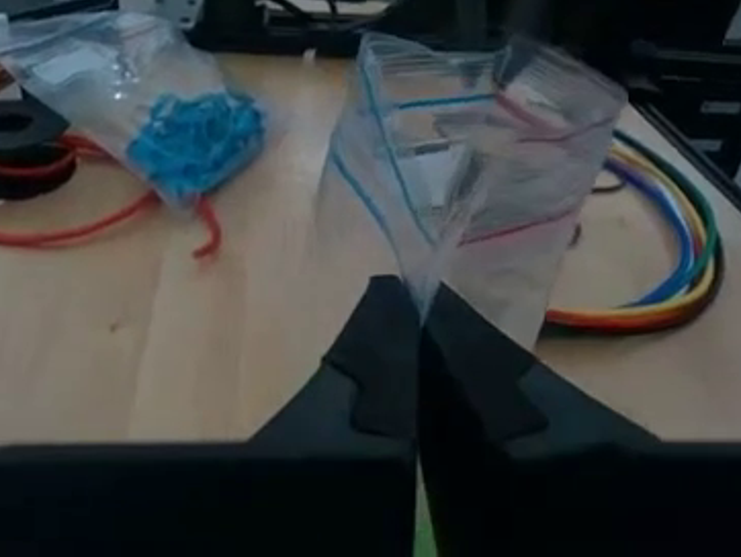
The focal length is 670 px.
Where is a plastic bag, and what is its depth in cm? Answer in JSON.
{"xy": [111, 66], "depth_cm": 41.6}
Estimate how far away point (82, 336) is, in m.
0.299
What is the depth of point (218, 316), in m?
0.318
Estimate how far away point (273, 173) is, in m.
0.434
